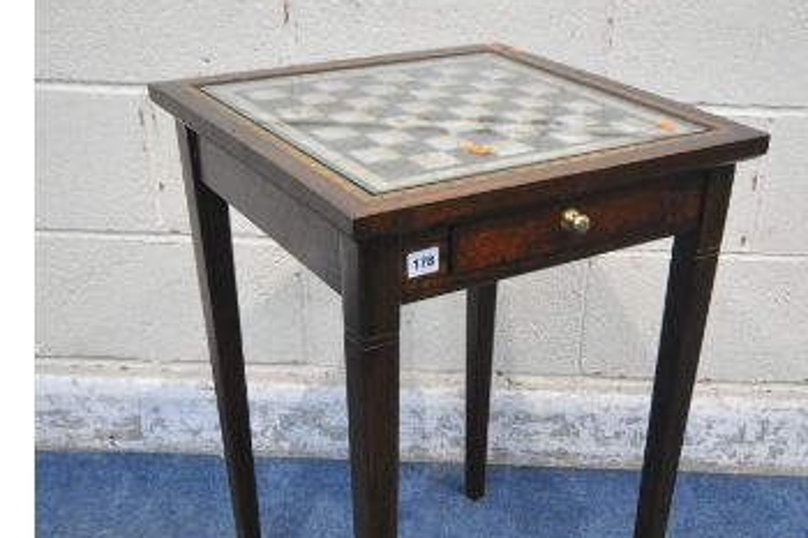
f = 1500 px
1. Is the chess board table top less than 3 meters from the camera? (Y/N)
Y
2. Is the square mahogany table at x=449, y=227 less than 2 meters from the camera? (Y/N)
Y
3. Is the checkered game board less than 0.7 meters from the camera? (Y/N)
N
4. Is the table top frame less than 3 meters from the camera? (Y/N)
Y
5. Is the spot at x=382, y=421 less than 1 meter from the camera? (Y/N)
N
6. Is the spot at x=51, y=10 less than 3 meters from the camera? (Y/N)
Y
